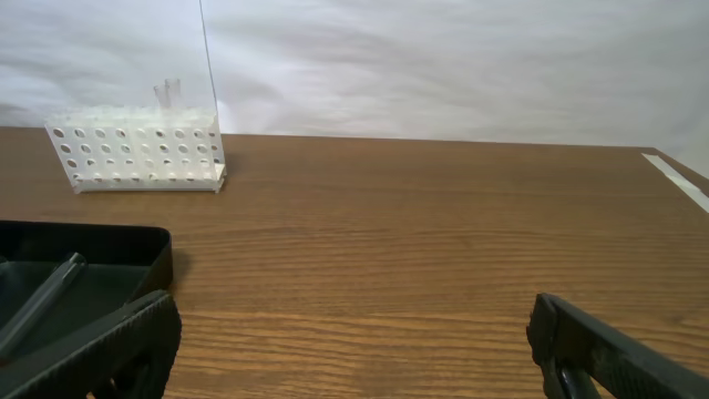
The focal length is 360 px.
Q: I want to know the distance between the gripper fingertips and the stored tube at (44, 290). (in inches) A rough figure will do. Say it as you would aloud.
A: thirteen inches
